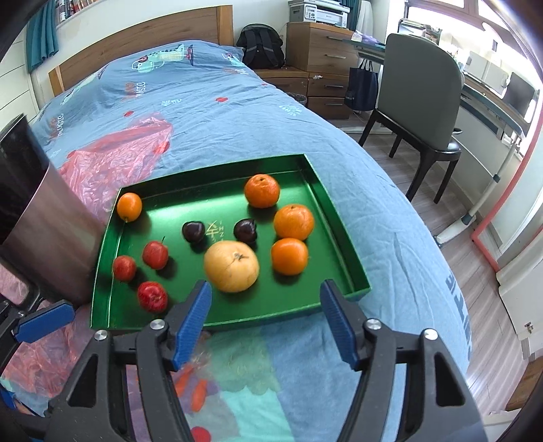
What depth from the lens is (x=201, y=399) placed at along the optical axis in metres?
0.137

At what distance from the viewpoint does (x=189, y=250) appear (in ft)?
0.786

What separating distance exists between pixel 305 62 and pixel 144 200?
1.532 m

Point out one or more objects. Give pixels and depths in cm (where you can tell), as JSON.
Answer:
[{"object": "metal bin", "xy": [41, 218]}, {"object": "green tray", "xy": [343, 245], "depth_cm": 22.4}, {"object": "yellow pear", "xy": [231, 266], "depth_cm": 18.3}, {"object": "grey chair", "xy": [421, 99], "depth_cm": 54.2}]

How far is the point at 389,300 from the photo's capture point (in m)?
0.186

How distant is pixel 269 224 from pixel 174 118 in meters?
0.453

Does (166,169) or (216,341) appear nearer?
(216,341)

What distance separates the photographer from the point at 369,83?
1.097m

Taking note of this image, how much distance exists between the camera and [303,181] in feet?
1.002

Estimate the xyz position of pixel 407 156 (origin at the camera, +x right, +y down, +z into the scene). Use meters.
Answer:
(1.110, -0.563, 1.300)

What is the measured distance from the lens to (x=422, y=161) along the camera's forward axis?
0.680 metres

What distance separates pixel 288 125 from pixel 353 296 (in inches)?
15.06

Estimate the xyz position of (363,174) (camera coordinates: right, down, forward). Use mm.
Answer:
(161, -88, 311)

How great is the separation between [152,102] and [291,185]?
710mm

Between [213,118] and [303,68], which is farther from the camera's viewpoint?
[303,68]

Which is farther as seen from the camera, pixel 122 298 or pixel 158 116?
pixel 158 116

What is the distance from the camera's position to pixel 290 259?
0.657 ft

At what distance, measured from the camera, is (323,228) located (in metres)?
0.253
